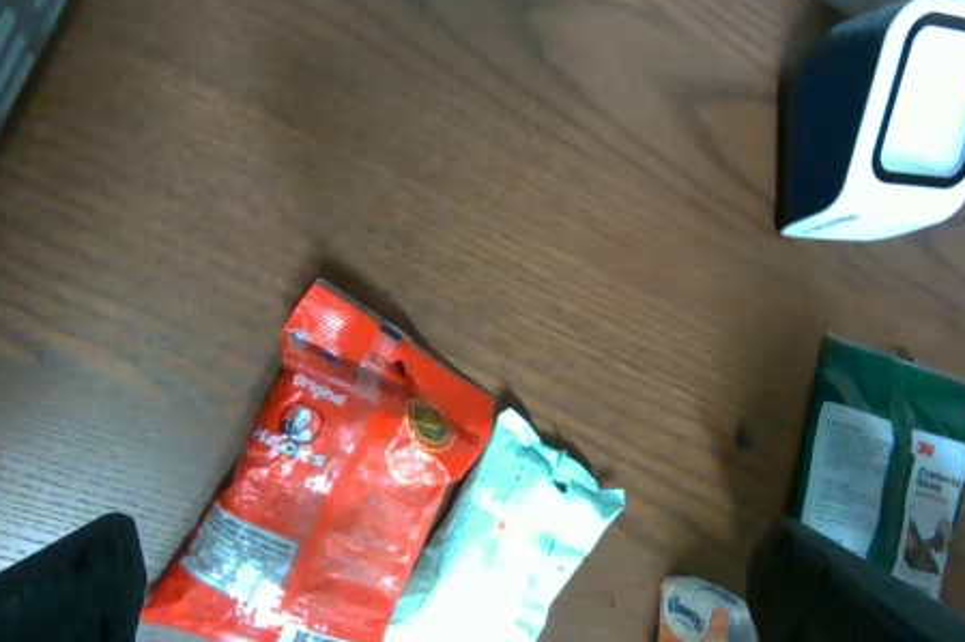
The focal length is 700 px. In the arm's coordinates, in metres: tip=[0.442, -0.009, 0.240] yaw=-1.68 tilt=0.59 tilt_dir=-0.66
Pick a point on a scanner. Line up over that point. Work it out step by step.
Scanner: at (899, 110)
Spot straight below the gripper: (269, 404)
Gap right in the picture ≈ 0.306 m
Gap up in the picture ≈ 0.147 m
Picture right, in the arm's axes = (cos(yaw), sin(yaw)) = (cos(-1.68), sin(-1.68)) = (-0.109, -0.994)
Picture up, in the arm's axes = (-sin(yaw), cos(yaw)) = (0.994, -0.109)
Move = gap right × picture right + gap up × picture up = 0.306 × (-0.109, -0.994) + 0.147 × (0.994, -0.109) = (0.113, -0.320) m
Goal = tip + move = (0.442, -0.009) + (0.113, -0.320) = (0.555, -0.329) m
Length of the move = √(0.113² + (-0.320)²) = 0.339 m
Lined up before the move (within 0.02 m)? 0.339 ≥ 0.02, so no
